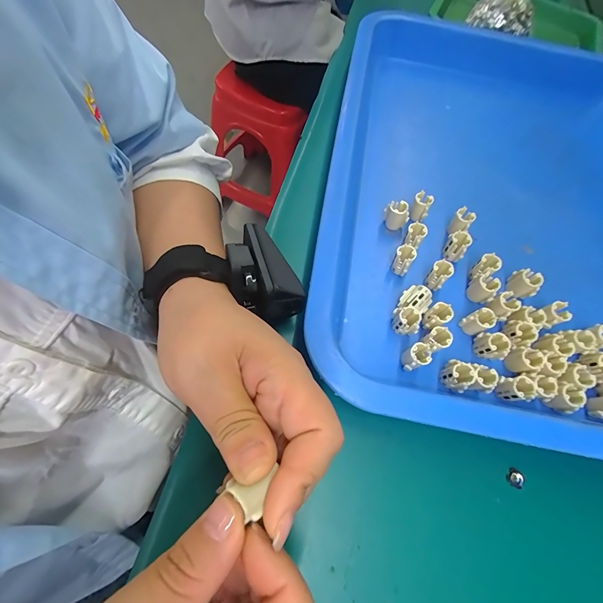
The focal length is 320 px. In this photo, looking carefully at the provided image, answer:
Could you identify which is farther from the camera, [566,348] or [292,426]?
[566,348]

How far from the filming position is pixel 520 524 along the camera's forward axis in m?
0.187

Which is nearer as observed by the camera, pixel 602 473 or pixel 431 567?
pixel 431 567

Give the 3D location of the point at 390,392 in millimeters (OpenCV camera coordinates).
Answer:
(49, 50, 175)

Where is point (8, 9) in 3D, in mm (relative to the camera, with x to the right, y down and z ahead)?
(-124, -124, 135)

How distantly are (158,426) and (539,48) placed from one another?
53.7 centimetres

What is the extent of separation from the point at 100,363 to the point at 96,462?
93mm

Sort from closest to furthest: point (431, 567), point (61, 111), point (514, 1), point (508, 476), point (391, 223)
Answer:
point (61, 111) < point (431, 567) < point (508, 476) < point (391, 223) < point (514, 1)

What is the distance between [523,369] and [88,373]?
0.266m

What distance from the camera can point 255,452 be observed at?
0.405 ft

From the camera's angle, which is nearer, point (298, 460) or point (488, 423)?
point (298, 460)

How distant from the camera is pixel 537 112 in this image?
380mm

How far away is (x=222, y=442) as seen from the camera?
0.438 ft

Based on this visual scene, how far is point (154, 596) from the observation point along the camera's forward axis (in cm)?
9.7

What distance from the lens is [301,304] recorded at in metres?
0.200

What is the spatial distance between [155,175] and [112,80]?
0.066 meters

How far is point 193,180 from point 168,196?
2.5 cm

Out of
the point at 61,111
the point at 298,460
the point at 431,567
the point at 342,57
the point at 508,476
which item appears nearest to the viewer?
the point at 298,460

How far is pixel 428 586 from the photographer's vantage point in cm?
17.0

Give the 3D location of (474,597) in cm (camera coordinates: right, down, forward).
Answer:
(9.2, 15.8, 17.0)

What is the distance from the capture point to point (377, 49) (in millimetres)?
373

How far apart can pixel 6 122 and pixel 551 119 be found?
1.684ft

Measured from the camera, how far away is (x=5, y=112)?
13.6 centimetres
